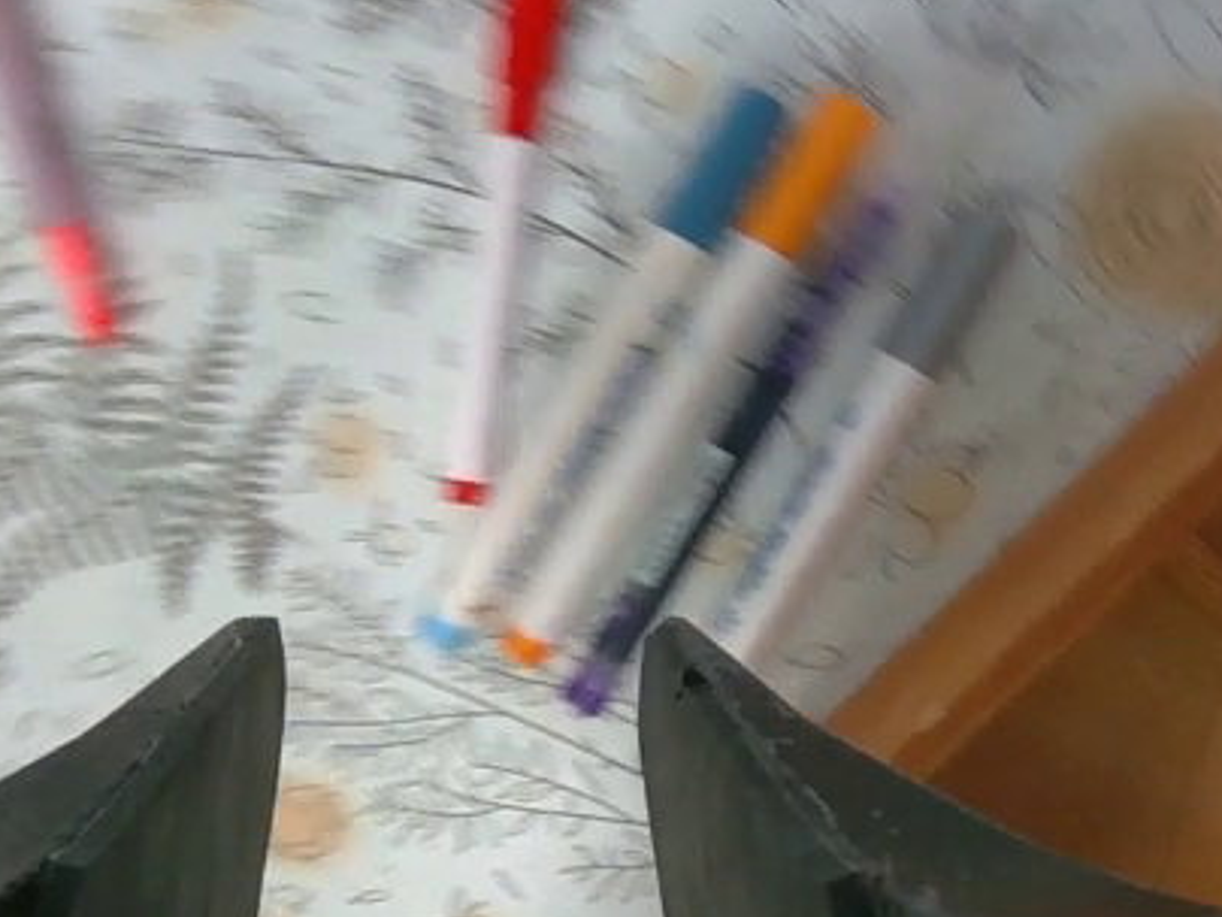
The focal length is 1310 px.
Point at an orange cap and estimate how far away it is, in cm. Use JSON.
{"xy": [818, 177], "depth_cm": 23.6}
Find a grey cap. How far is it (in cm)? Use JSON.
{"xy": [951, 289], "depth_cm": 24.5}
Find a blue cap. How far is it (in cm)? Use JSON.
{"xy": [730, 155], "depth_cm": 24.3}
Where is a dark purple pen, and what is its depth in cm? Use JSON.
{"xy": [742, 440], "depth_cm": 24.8}
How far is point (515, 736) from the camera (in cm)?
27.0
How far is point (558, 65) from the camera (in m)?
0.253
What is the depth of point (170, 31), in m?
0.272
